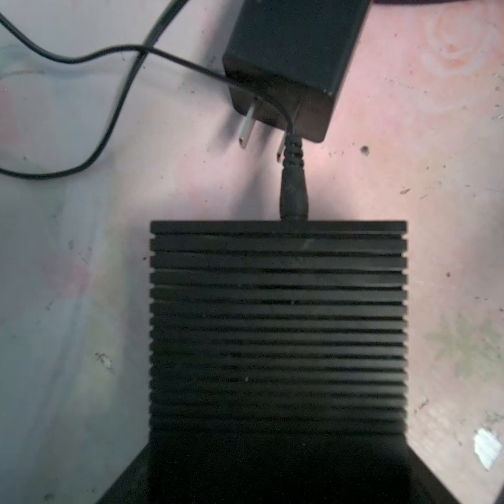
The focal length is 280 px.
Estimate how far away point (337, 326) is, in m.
0.071
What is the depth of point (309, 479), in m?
0.071
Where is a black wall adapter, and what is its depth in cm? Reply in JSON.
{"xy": [294, 39], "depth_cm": 7.9}
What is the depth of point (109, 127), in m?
0.104
